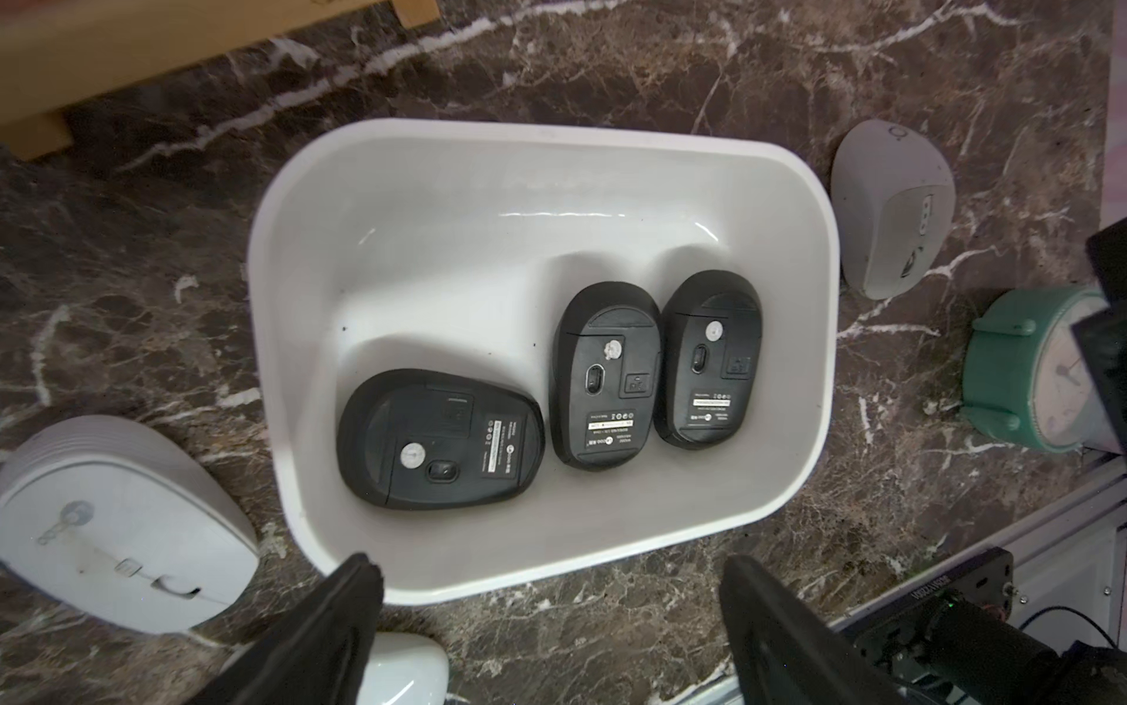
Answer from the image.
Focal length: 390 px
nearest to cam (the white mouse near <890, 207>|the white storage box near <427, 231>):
the white storage box
